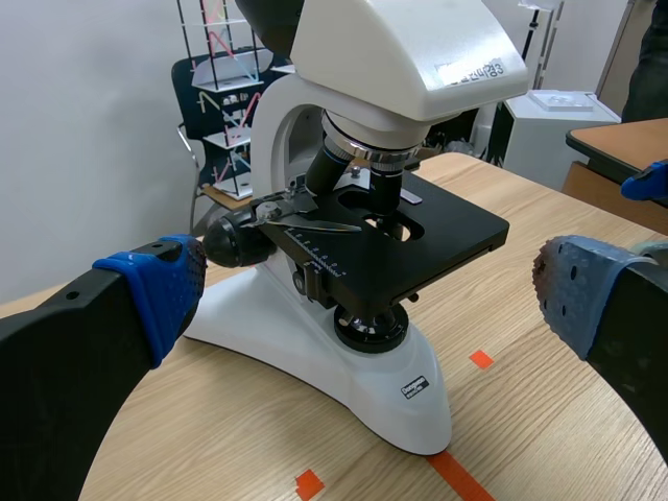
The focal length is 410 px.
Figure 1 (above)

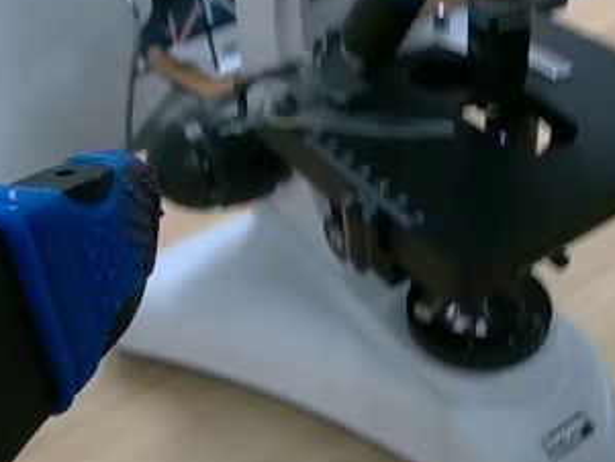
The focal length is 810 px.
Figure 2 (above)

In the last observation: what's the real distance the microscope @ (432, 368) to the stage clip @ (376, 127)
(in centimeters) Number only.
11.7

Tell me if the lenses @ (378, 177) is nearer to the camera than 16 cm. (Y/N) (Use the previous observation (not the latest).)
N.

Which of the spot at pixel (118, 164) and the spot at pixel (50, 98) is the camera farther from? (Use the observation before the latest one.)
spot at pixel (118, 164)

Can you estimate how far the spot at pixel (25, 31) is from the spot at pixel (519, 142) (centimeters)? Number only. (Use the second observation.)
132.5

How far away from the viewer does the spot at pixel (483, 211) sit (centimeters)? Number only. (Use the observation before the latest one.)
30.1

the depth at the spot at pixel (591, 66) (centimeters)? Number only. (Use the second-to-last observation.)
239.2

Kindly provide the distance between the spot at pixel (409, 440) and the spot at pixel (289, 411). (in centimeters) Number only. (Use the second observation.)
8.3

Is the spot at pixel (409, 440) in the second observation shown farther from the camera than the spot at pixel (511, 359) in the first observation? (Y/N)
N.

